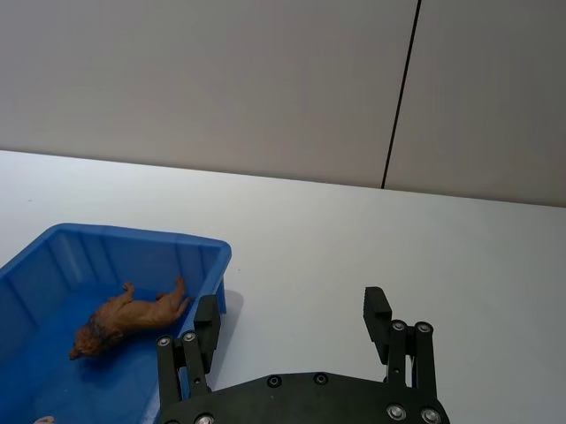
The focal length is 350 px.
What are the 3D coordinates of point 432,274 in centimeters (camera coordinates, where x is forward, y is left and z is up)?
(38.7, -16.8, -6.9)

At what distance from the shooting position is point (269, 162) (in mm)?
551

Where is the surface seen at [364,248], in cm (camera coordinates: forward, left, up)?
(41.9, -10.0, -4.4)

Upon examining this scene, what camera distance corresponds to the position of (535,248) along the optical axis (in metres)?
0.421

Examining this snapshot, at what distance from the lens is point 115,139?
0.564 metres

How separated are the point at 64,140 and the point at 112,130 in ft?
0.321

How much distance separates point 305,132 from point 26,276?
37.8cm

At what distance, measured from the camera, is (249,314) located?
13.29 inches

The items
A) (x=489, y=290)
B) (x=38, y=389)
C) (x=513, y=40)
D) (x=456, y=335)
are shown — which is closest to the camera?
(x=38, y=389)

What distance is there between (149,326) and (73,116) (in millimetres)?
417

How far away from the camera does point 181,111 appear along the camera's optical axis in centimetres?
52.2

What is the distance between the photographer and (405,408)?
101 mm

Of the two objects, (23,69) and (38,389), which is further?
(23,69)

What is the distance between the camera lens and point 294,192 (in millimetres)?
516

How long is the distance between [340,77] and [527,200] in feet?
1.088

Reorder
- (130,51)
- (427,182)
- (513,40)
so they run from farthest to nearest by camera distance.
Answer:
(427,182) → (130,51) → (513,40)

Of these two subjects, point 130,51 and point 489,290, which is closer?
point 489,290

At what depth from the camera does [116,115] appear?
0.540m

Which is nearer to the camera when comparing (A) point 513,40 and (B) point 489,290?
(B) point 489,290

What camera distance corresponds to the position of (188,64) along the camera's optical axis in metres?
0.481

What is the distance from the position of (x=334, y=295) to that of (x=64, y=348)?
0.251 metres

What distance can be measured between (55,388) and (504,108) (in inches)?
22.21

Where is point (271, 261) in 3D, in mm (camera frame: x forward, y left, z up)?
(399, 12, -57)
